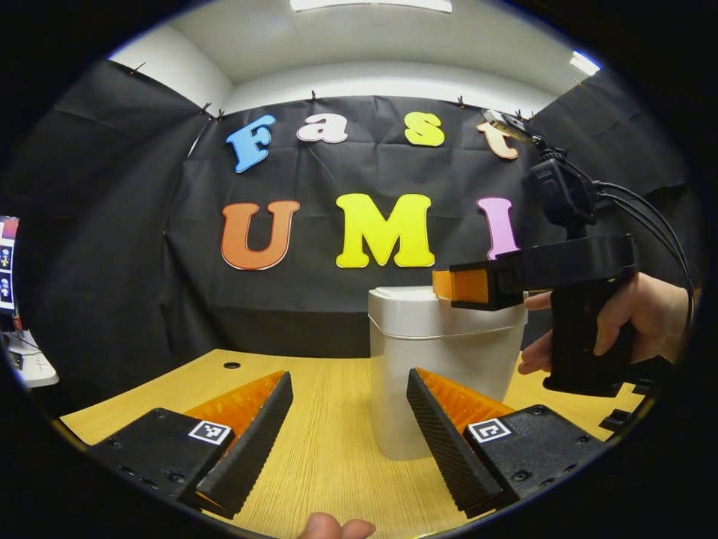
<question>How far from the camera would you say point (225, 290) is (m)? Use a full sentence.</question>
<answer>The camera depth at point (225, 290) is 0.741 m.</answer>
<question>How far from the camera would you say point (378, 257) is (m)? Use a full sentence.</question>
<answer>The camera depth at point (378, 257) is 0.808 m.</answer>
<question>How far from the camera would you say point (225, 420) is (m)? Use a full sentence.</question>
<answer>The camera depth at point (225, 420) is 0.073 m.</answer>
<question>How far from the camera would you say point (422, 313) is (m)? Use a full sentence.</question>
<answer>The camera depth at point (422, 313) is 0.217 m.</answer>
